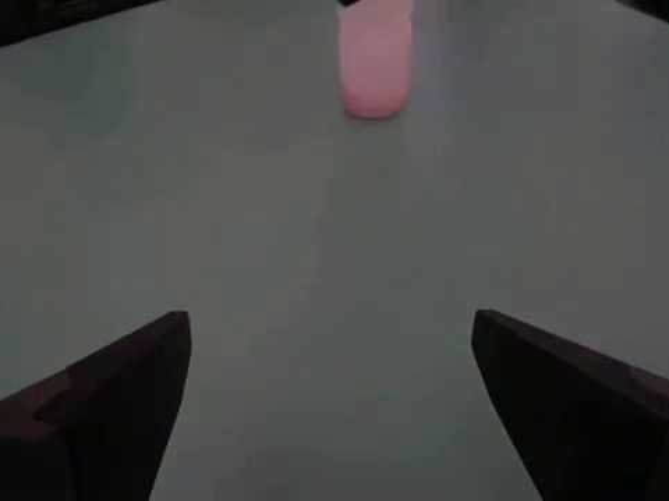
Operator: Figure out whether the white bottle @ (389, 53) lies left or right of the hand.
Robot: I'd say right.
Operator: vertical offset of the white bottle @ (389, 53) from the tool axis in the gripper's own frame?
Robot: You'd move 7.2 centimetres up.
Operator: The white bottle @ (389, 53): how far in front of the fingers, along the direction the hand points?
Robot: It's 12.6 centimetres.
